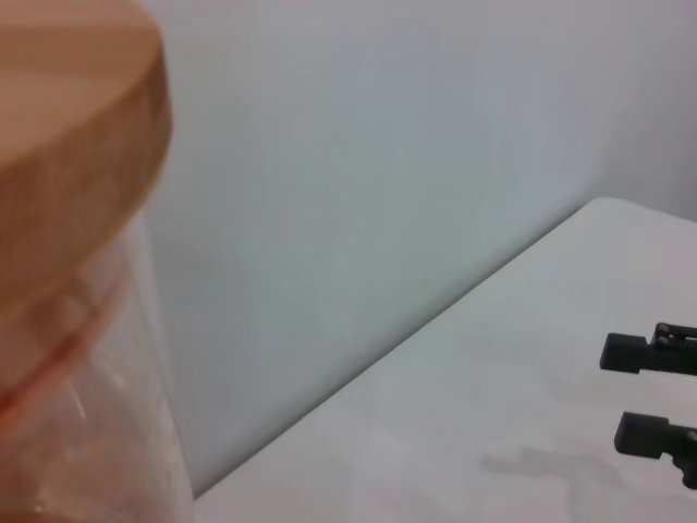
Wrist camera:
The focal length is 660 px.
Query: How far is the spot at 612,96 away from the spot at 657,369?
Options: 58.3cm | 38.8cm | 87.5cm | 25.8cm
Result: 38.8cm
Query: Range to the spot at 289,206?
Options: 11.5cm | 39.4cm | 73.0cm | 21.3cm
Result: 39.4cm
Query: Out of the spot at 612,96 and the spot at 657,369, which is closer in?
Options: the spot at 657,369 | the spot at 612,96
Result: the spot at 657,369
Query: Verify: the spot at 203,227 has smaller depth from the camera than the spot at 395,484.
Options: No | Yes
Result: Yes
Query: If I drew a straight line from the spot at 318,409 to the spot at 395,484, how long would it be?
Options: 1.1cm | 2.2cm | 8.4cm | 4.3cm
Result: 8.4cm
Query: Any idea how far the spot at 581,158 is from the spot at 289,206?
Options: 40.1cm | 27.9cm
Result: 40.1cm
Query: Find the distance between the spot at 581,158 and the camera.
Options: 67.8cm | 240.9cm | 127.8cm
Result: 67.8cm
